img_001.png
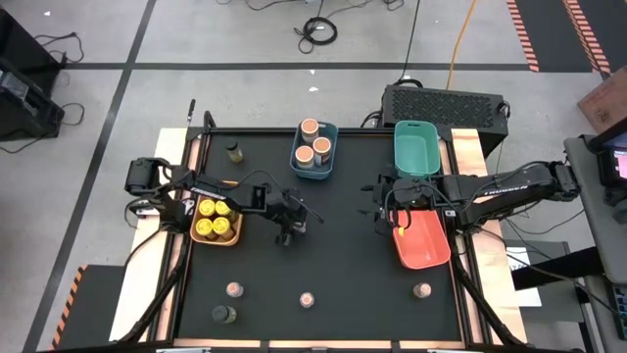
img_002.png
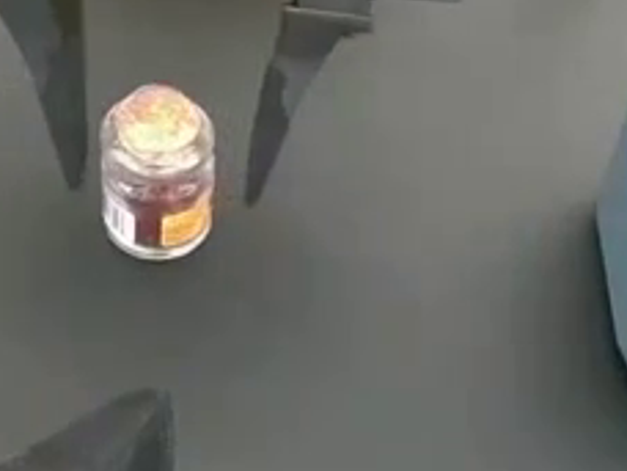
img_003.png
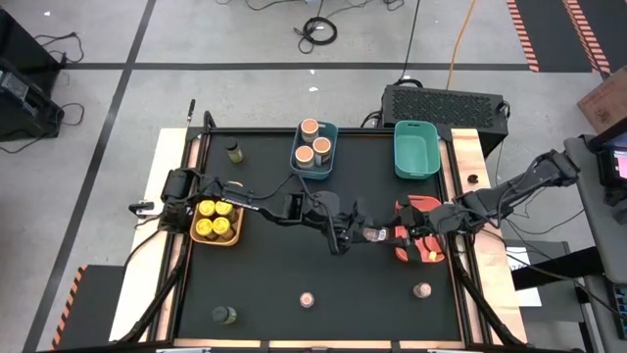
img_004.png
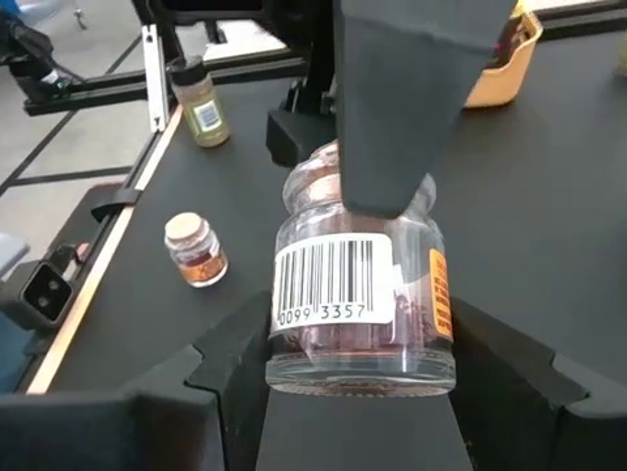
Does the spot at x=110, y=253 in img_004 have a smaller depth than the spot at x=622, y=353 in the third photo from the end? no
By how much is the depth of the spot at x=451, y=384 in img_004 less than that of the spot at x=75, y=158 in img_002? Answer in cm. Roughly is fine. 22
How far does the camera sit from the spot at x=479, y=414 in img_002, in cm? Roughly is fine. 32
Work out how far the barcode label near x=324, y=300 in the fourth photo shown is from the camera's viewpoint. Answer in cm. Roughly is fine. 8
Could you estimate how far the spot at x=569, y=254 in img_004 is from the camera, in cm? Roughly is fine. 34
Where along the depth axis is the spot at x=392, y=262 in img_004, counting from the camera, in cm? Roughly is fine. 8
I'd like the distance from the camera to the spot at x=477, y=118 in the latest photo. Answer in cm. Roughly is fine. 49
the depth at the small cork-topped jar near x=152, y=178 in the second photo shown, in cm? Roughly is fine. 31
